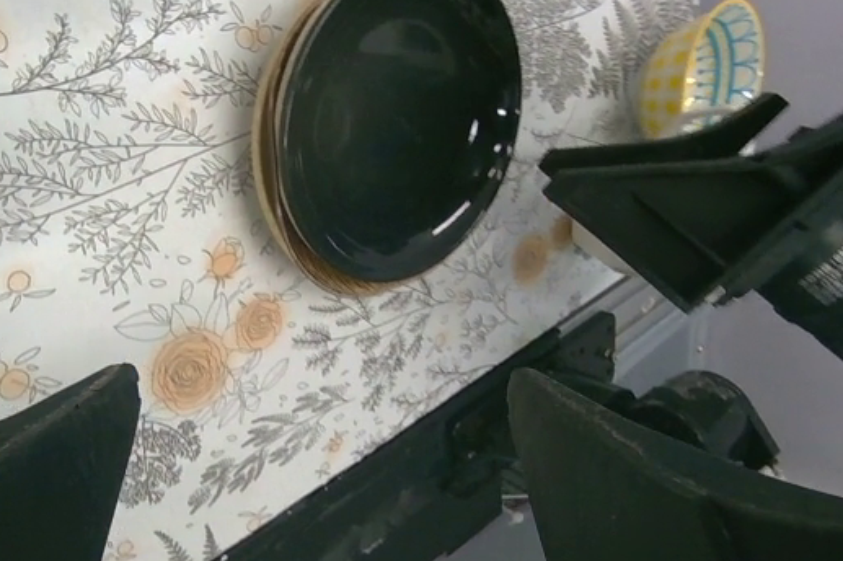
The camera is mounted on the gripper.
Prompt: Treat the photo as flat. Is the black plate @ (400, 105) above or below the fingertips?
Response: above

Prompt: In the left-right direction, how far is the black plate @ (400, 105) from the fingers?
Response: 3.5 cm to the right

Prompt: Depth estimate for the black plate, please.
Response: 30.9 cm

